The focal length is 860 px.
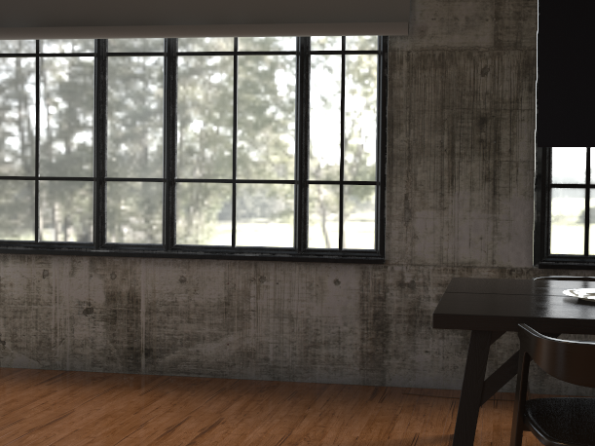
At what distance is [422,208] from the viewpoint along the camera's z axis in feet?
21.8

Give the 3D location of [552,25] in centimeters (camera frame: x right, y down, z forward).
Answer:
(193, -150, 638)

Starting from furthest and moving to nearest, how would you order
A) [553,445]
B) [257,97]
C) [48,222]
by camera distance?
1. [48,222]
2. [257,97]
3. [553,445]

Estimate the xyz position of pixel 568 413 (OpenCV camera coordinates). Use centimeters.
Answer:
(117, 83, 368)

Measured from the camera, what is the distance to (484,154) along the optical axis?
21.4 ft

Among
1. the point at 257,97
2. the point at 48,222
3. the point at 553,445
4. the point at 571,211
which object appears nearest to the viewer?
the point at 553,445

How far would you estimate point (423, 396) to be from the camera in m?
6.43

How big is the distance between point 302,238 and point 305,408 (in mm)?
1456

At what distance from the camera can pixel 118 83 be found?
287 inches

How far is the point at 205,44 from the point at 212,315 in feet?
7.23

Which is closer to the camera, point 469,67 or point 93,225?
point 469,67

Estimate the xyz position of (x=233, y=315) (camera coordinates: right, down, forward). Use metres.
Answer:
(-0.51, 0.75, 7.04)

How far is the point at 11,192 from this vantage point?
756 cm

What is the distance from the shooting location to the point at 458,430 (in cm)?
389

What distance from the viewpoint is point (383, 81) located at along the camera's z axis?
22.1ft

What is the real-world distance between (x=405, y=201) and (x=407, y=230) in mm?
228

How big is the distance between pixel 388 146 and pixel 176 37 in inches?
74.4

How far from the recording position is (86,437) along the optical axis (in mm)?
5451

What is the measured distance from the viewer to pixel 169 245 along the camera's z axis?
722 cm

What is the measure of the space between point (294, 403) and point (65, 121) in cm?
311

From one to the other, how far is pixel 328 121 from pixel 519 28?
165 centimetres

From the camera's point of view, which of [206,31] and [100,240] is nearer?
[206,31]

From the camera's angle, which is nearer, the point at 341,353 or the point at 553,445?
the point at 553,445
